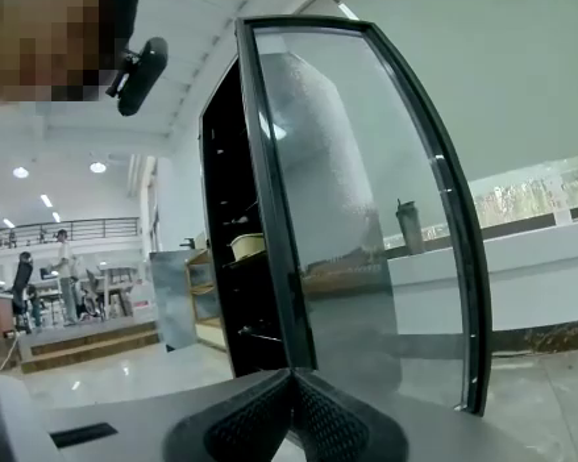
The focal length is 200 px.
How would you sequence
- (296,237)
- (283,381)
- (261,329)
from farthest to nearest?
(261,329), (296,237), (283,381)

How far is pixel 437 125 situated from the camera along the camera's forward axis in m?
0.332

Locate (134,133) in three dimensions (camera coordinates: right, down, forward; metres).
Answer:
(-2.376, -1.608, 2.568)

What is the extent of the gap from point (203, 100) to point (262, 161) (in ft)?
8.501

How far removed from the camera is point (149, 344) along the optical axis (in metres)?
1.488

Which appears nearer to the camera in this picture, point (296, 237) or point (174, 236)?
point (296, 237)

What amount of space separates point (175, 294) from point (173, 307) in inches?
4.28

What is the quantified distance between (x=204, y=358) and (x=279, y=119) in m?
1.308

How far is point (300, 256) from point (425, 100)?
429 millimetres

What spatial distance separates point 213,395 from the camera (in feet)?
0.214

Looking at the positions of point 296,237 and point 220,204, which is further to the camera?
point 220,204

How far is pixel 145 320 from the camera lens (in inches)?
72.23

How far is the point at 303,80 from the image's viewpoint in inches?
15.67

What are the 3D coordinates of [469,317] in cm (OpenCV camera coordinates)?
(34.0, 14.9, 26.6)

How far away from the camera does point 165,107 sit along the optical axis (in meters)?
2.392

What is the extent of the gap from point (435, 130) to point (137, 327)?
8.841 ft

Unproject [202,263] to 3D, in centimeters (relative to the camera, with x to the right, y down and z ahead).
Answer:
(-74.1, 26.5, 158.5)

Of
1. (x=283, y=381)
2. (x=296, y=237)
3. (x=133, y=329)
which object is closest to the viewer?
(x=283, y=381)

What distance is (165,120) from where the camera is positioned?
2.612m

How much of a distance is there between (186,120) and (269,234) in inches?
120.30

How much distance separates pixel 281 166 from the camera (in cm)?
31.0

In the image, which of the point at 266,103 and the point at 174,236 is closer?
the point at 266,103

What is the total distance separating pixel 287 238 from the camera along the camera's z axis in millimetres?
280
